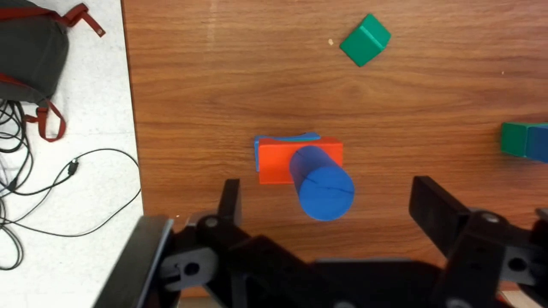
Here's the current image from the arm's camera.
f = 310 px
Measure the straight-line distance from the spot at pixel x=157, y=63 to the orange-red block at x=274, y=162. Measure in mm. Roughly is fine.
157 mm
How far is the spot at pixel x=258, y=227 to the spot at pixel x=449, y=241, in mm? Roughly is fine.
231 mm
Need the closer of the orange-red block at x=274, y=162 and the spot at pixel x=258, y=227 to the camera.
the orange-red block at x=274, y=162
